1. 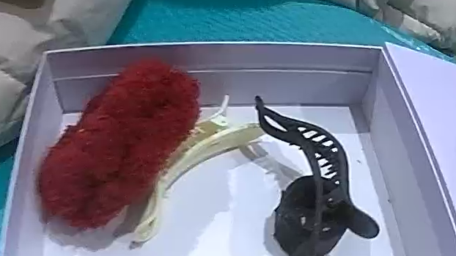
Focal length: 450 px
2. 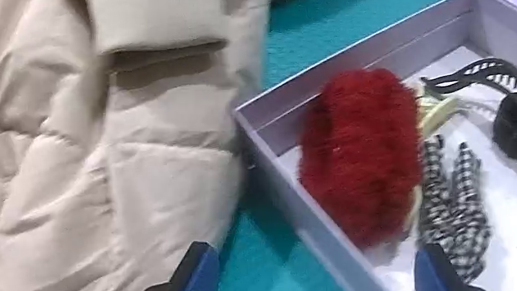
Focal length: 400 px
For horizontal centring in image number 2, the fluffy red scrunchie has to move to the left.
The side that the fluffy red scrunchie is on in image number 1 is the left.
